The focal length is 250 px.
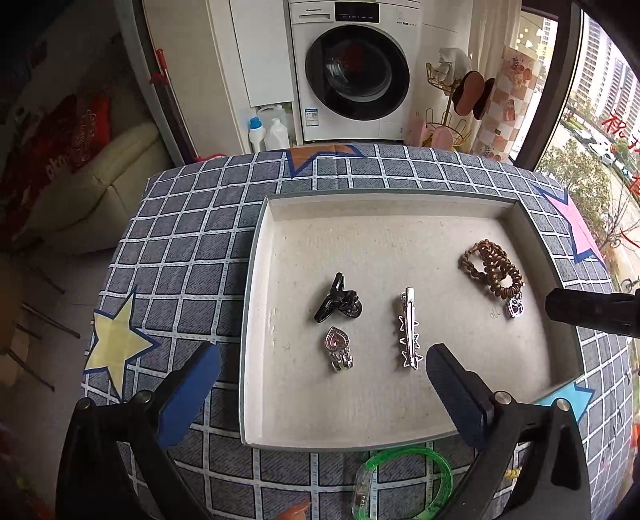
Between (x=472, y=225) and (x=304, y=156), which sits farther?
(x=304, y=156)

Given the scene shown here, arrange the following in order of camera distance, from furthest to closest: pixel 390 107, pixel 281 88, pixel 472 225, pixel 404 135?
pixel 404 135 → pixel 281 88 → pixel 390 107 → pixel 472 225

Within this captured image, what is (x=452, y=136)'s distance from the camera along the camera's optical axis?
93.4 cm

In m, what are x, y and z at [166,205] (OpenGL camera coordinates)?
(-0.216, 0.095, -0.284)

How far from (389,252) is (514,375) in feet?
0.540

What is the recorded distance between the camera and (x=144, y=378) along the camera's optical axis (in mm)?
170

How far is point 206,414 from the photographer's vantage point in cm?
15.7

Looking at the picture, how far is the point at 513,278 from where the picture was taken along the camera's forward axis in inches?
7.11

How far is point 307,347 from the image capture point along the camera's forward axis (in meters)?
0.181

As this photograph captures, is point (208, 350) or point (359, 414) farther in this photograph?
point (359, 414)

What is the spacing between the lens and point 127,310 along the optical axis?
20.6 cm

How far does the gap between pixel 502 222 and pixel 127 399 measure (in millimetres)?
450

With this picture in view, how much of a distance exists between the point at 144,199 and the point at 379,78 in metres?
1.033

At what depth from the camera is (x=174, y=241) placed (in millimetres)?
249

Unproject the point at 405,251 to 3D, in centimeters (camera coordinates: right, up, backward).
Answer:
(7.7, 2.0, -22.0)

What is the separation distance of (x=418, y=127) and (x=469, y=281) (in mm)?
1168

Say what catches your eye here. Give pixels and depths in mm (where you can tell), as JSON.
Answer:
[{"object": "silver hair clip", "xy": [409, 328], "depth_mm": 175}, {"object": "tray", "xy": [256, 304], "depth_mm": 187}, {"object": "pink heart earring", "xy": [338, 348], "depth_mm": 174}, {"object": "green bangle", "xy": [404, 480]}]

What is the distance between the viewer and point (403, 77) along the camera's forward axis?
0.734m
